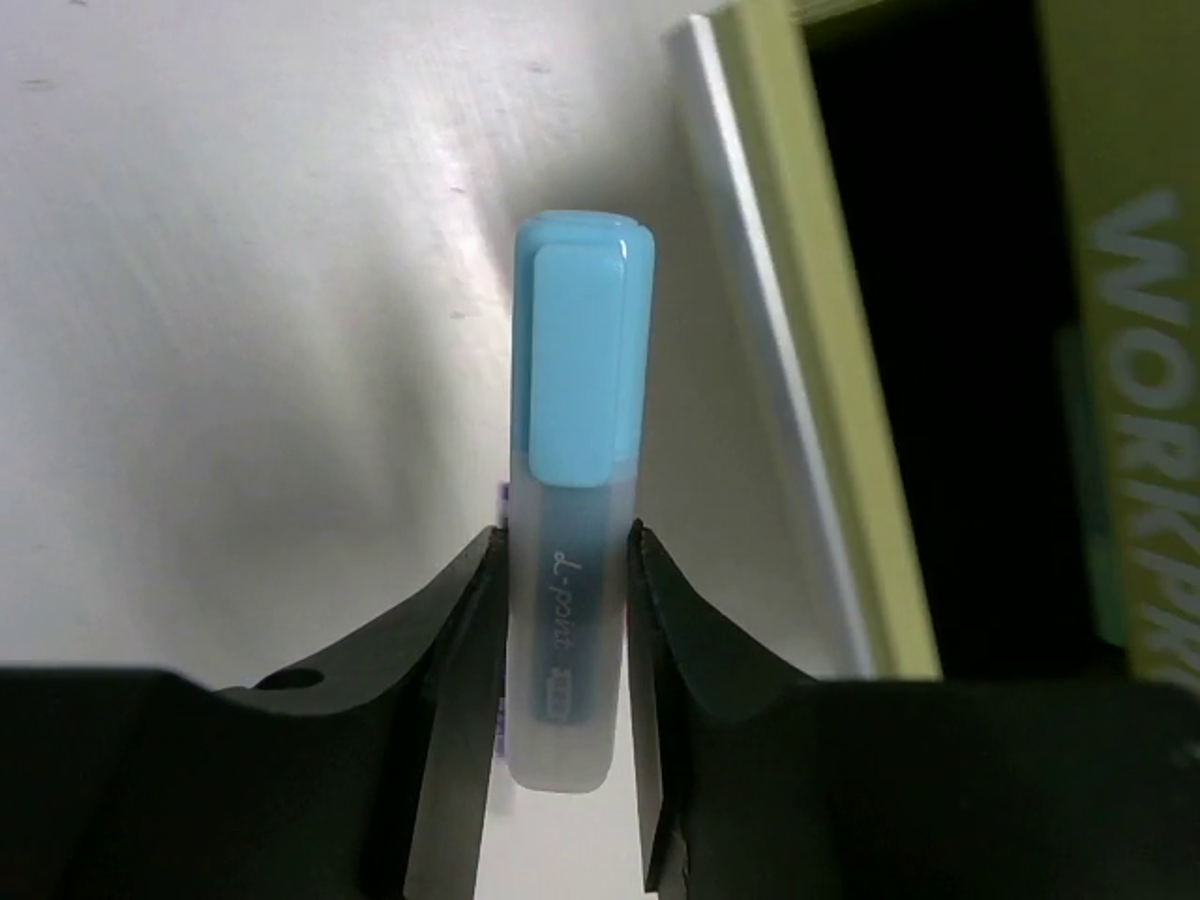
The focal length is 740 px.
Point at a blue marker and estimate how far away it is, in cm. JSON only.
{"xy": [585, 263], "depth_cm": 11.4}
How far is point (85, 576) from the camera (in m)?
0.25
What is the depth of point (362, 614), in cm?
27.5
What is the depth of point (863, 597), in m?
0.17
